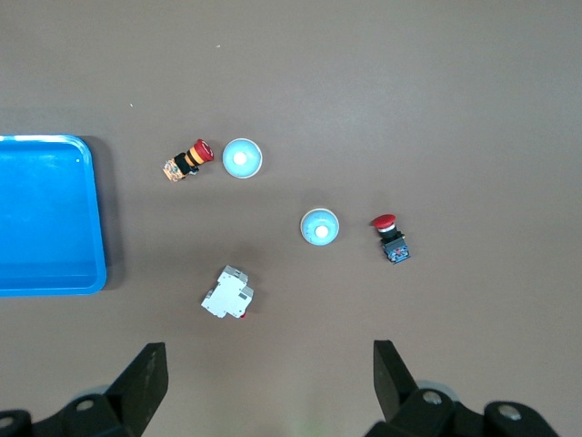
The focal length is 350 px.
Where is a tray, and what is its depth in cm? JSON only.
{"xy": [51, 243], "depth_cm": 59.9}
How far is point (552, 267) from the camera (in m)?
0.627
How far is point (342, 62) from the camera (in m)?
0.553
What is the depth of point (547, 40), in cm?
55.1
